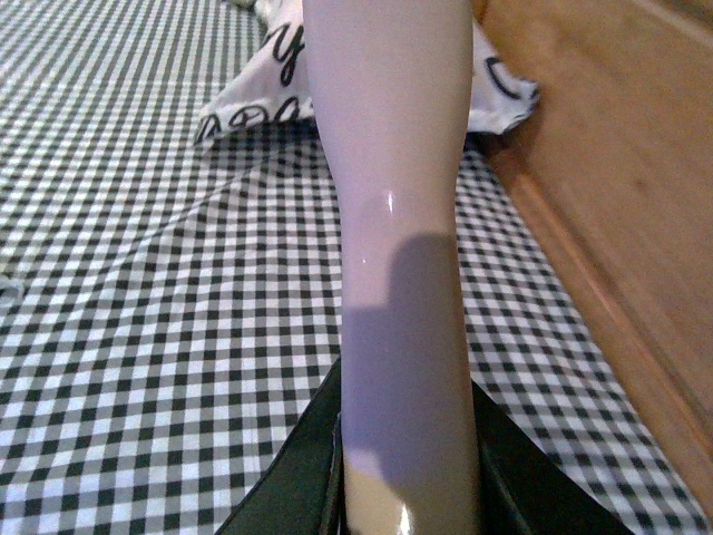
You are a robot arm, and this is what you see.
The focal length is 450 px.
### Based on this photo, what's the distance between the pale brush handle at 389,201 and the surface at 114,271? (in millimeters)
404mm.

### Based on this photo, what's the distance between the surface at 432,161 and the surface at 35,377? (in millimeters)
378mm.

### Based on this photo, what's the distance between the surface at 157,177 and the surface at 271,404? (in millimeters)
325mm.

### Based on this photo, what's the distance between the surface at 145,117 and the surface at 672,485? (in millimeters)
705mm.

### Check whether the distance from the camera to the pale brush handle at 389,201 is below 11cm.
Yes.

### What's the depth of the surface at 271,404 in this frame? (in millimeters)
345mm.

